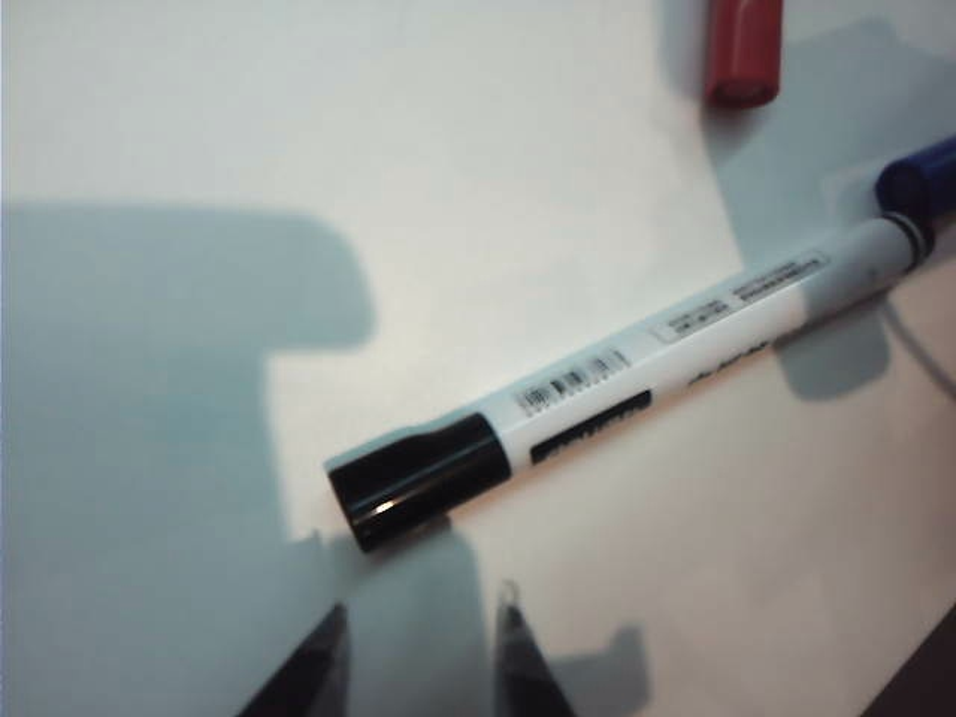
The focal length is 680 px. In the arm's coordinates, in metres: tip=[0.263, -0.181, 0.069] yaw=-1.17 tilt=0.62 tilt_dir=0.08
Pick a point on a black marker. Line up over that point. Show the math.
Black marker: pixel (614, 398)
Going straight down, the gripper lands at: (399, 569)
Offset right in the image ≈ 0.040 m
Offset up in the image ≈ 0.034 m
Image right, in the arm's axes = (cos(yaw), sin(yaw)) = (cos(-1.17), sin(-1.17)) = (0.390, -0.921)
Image up, in the arm's axes = (-sin(yaw), cos(yaw)) = (0.921, 0.390)
Move = offset right * image right + offset up * image up = 0.040 * (0.390, -0.921) + 0.034 * (0.921, 0.390) = (0.047, -0.024) m
Target = tip + move = (0.263, -0.181) + (0.047, -0.024) = (0.310, -0.205) m
Distance to move = sqrt(0.047^2 + (-0.024)^2) = 0.053 m
Lined up already (within 0.02 m)? 0.053 >= 0.02, so no
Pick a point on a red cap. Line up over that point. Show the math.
Red cap: pixel (744, 48)
Going straight down, the gripper lands at: (399, 569)
Offset right in the image ≈ 0.068 m
Offset up in the image ≈ 0.109 m
Image right, in the arm's axes = (cos(yaw), sin(yaw)) = (cos(-1.17), sin(-1.17)) = (0.390, -0.921)
Image up, in the arm's axes = (-sin(yaw), cos(yaw)) = (0.921, 0.390)
Move = offset right * image right + offset up * image up = 0.068 * (0.390, -0.921) + 0.109 * (0.921, 0.390) = (0.127, -0.020) m
Target = tip + move = (0.263, -0.181) + (0.127, -0.020) = (0.390, -0.201) m
Distance to move = sqrt(0.127^2 + (-0.020)^2) = 0.129 m
Lined up already (within 0.02 m)? 0.129 >= 0.02, so no
